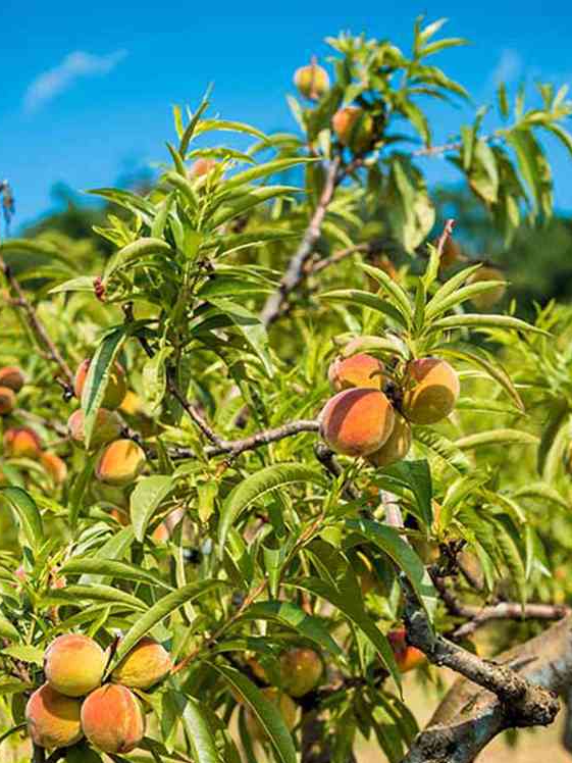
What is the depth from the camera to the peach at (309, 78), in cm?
216.0
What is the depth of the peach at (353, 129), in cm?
206.2
